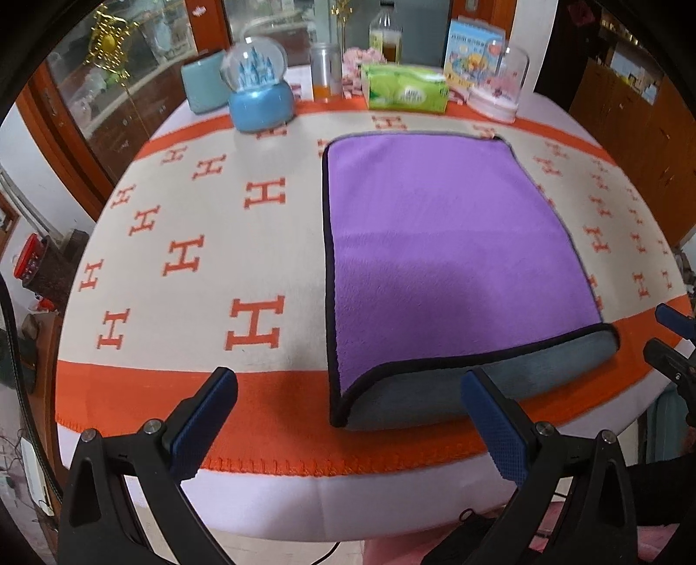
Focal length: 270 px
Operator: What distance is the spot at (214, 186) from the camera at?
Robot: I'd say 11.1 in.
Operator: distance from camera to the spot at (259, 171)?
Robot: The camera is 11.3 in from the spot at (259, 171).
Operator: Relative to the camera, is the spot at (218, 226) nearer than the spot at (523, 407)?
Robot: No
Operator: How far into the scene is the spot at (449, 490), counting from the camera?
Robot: That's 5.7 in.
